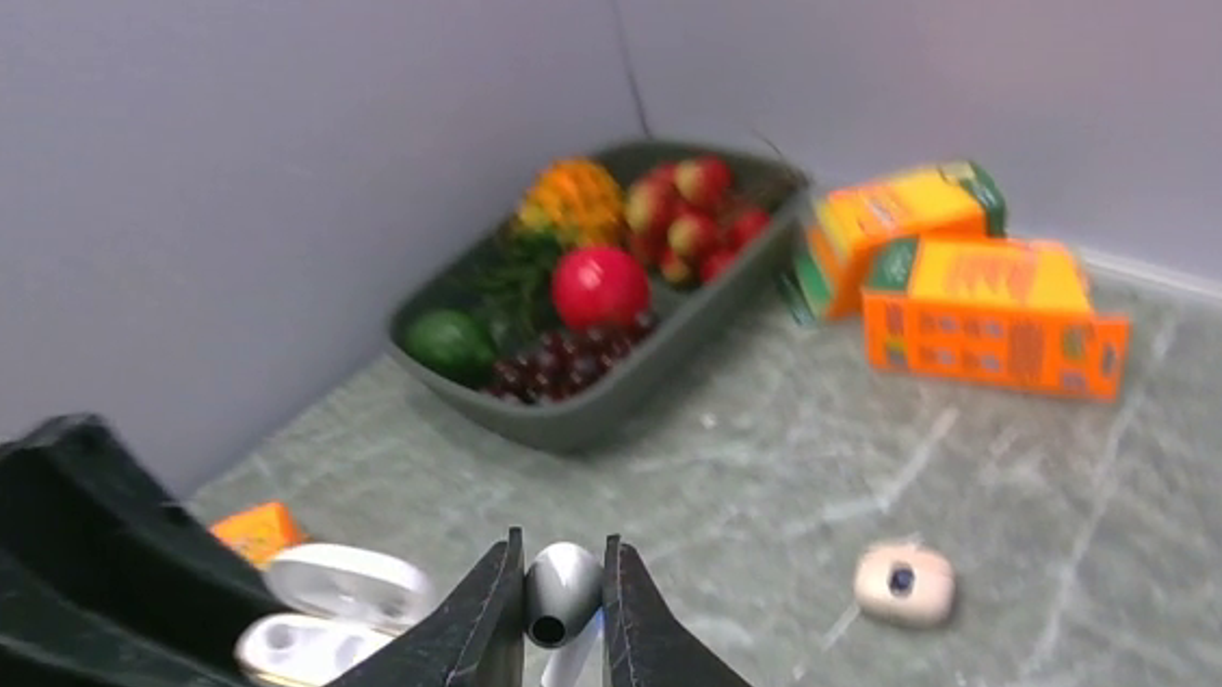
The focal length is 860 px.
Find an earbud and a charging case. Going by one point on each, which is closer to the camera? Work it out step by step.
Earbud: pixel (566, 573), depth ≈ 14.3 cm
Charging case: pixel (354, 599), depth ≈ 24.3 cm
Depths: 14.3 < 24.3
Closer: earbud
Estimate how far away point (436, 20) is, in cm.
75.0
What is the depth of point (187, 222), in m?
0.681
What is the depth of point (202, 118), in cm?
65.8
